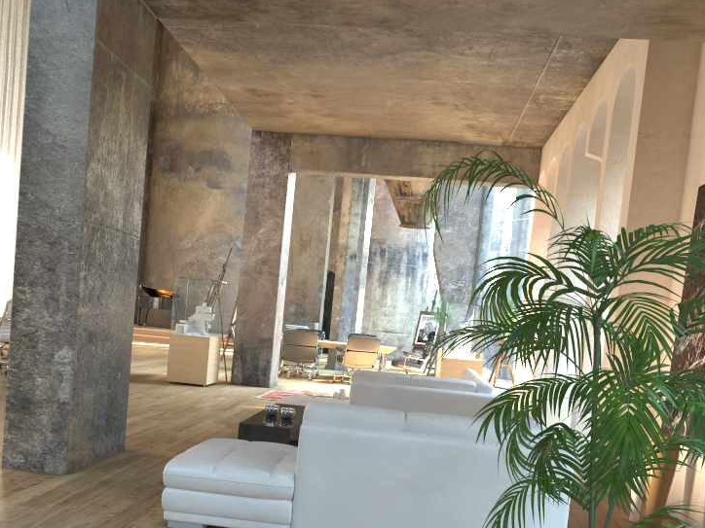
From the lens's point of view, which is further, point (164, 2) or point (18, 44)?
point (18, 44)

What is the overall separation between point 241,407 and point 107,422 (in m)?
4.03

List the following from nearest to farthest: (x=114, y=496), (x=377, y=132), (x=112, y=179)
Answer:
1. (x=114, y=496)
2. (x=112, y=179)
3. (x=377, y=132)

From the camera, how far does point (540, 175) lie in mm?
12674

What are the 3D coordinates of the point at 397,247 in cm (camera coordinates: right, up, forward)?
(136, 47, 2641)

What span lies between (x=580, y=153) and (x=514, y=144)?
2.82 meters

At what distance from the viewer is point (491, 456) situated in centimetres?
416

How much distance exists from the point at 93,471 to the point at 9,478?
2.04 feet

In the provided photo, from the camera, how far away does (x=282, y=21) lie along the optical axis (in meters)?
6.48

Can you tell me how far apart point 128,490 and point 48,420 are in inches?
29.8

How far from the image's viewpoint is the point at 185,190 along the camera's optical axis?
2714 centimetres

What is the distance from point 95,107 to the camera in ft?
18.1

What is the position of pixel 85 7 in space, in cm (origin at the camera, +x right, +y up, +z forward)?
(-166, 158, 547)

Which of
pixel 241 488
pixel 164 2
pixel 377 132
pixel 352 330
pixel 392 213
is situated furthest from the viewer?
pixel 392 213

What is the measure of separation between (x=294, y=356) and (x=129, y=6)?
972 cm

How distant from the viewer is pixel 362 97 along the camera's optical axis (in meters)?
10.8

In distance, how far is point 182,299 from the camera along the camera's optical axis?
3907 centimetres

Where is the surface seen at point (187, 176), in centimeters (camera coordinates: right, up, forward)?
(-518, 272, 2716)

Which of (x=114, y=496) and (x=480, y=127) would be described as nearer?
(x=114, y=496)

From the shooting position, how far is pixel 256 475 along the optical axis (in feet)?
13.9

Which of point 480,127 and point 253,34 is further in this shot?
point 480,127

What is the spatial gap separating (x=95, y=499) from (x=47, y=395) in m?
0.93

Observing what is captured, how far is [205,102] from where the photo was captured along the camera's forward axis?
2718cm
